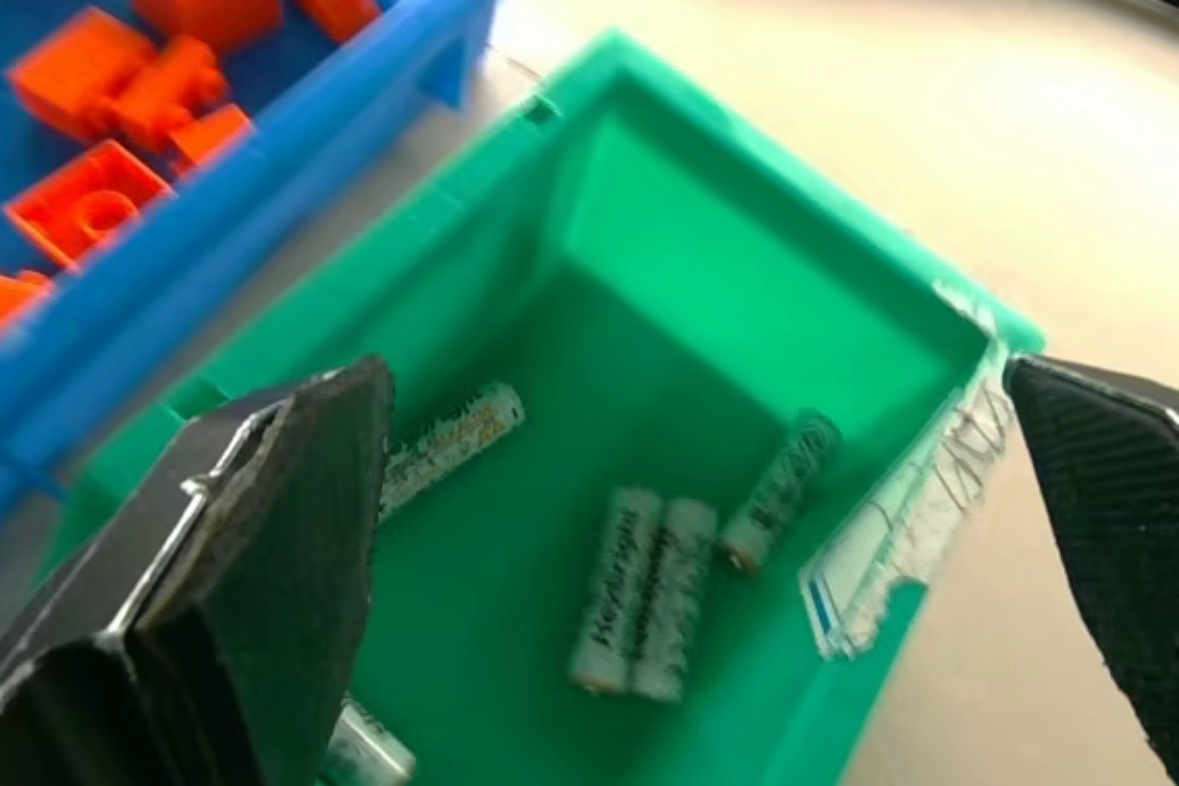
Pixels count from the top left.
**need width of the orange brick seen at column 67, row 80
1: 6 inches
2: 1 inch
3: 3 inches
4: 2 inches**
2

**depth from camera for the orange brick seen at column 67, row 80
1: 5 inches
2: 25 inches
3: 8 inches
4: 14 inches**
3

